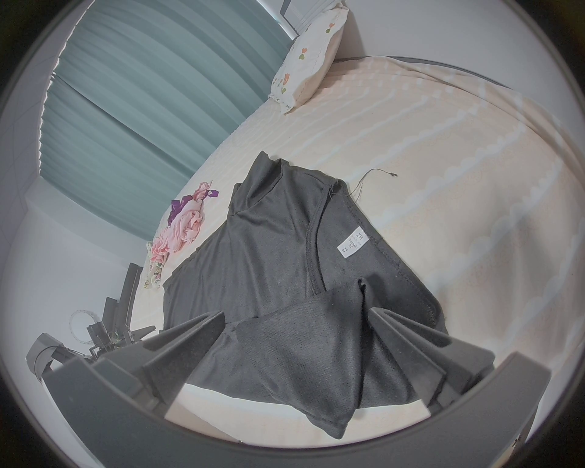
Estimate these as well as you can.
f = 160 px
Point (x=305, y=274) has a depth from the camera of 17.0 centimetres.
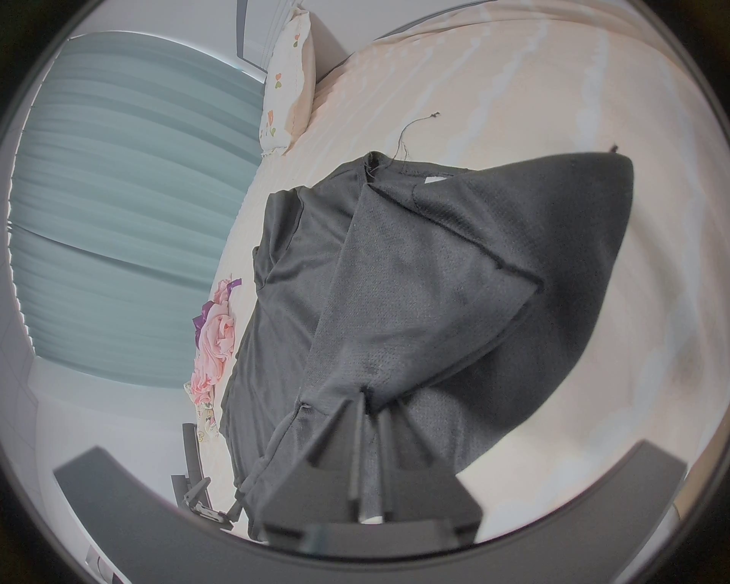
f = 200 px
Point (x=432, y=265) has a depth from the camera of 10.2 centimetres.
